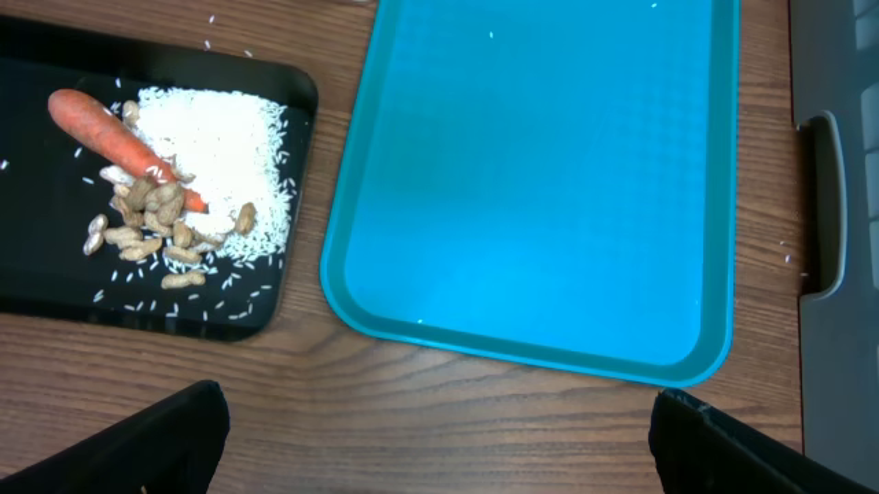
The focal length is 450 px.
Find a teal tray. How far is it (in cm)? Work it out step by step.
Position in the image: (532, 231)
Endpoints: (338, 185), (734, 194)
Size in pixels = √((734 − 338)² + (194 − 185)²) = 396 px
Physical size ≈ 30.5 cm
Depth = focal length × physical size ÷ size in pixels = 450 × 30.5 ÷ 396 = 34.7 cm
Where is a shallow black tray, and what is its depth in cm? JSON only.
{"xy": [56, 56], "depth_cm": 31.1}
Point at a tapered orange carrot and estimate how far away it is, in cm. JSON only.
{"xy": [84, 117], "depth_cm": 29.0}
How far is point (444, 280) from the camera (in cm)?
32.2
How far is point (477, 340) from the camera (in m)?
0.309
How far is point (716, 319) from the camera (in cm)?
33.1
